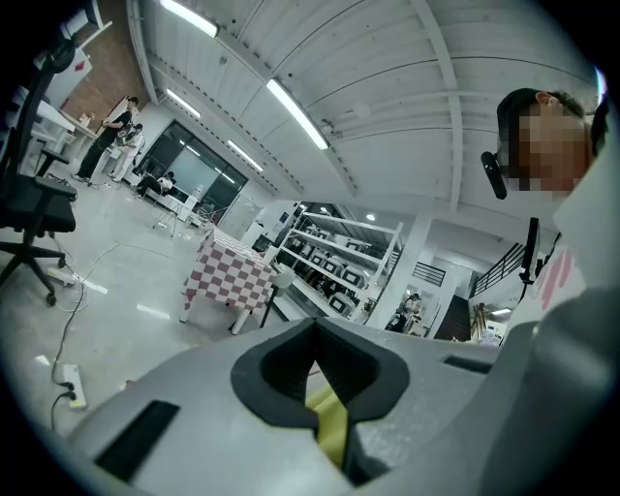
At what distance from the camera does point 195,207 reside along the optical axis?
4.090m

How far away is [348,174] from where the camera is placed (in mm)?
2849

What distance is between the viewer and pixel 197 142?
3509mm

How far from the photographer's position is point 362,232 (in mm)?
2313

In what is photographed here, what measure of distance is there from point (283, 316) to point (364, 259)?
1684 mm

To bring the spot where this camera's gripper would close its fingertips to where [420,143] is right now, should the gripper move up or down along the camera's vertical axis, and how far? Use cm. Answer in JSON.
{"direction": "up", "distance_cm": 139.0}

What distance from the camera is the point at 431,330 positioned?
9.058 feet

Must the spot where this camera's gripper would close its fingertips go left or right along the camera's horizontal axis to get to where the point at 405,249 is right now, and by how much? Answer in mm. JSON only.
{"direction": "right", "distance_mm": 1413}

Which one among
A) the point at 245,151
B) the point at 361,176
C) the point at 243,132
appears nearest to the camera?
the point at 361,176

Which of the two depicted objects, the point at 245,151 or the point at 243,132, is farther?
the point at 245,151

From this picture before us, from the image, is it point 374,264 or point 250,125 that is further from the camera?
point 250,125

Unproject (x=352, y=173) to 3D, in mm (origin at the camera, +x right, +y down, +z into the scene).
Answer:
(848, -1503, 2771)

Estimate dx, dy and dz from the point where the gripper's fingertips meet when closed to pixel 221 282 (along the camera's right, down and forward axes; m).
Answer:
(-0.746, 0.240, 0.974)

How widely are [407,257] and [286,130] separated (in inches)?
126.12

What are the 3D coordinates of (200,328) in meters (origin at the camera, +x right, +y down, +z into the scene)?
(-0.996, 0.740, 1.032)

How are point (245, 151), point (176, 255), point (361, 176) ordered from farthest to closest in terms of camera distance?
point (245, 151), point (361, 176), point (176, 255)

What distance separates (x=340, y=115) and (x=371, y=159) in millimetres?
953

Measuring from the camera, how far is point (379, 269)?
1.641m

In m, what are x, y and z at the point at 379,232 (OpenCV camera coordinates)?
(0.977, -0.199, 1.978)

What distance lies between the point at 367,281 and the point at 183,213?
5.494m

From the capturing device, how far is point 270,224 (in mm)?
5159

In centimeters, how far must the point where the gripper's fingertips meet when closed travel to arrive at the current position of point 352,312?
199.1

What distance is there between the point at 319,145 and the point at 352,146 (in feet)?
1.941

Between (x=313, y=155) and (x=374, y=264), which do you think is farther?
(x=313, y=155)

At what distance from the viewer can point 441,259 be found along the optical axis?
548.3cm

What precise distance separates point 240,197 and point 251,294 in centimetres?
416.0

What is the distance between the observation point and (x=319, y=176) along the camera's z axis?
3529 millimetres
